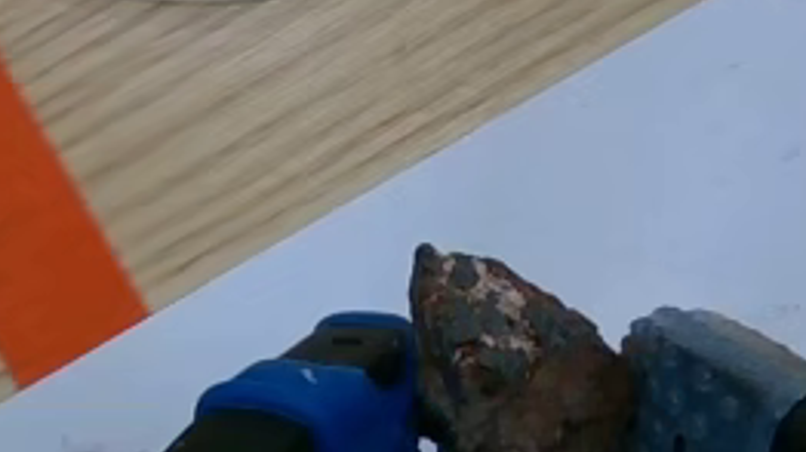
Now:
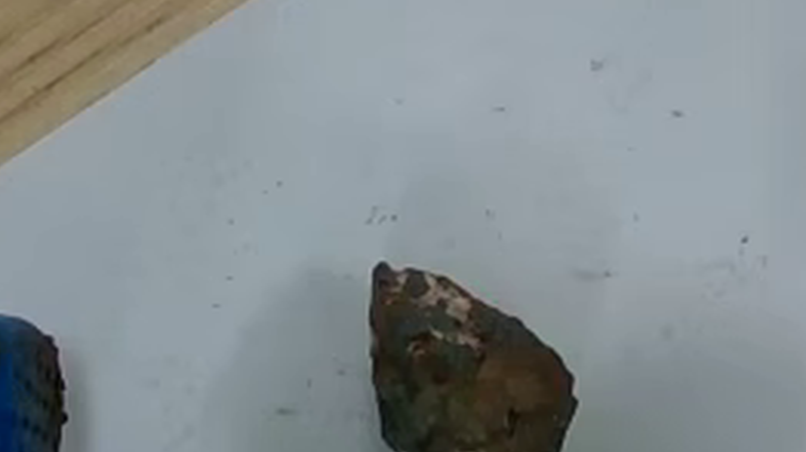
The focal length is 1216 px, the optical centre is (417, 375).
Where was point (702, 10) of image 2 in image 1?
out of view
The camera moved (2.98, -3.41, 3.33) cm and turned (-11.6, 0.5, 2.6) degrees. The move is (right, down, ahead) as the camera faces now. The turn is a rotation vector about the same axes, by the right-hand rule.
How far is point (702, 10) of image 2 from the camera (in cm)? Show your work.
Same point in image 1: out of view, so can't triangulate
Estimated depth ≈ 12.2 cm
